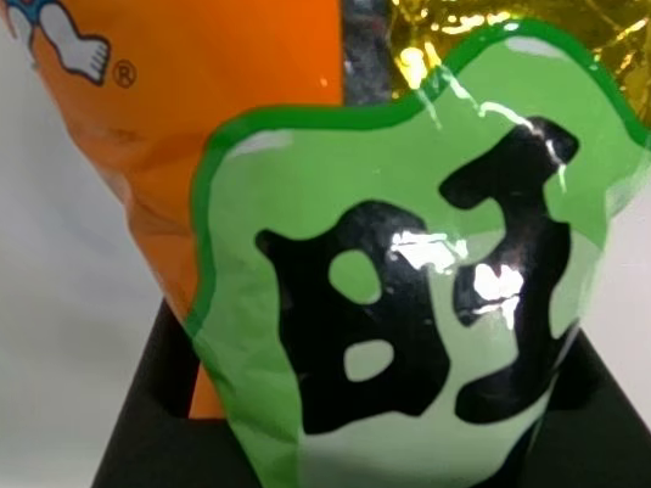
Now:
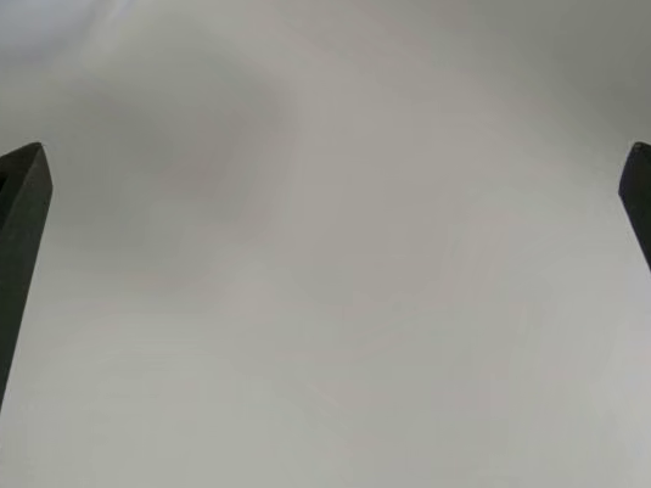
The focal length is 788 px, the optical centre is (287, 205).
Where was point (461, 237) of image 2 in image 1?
out of view
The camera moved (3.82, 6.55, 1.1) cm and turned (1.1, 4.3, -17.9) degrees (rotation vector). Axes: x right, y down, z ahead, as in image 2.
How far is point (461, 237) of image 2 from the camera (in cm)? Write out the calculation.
Same point in image 1: out of view, so can't triangulate
Estimated depth ≈ 24.8 cm
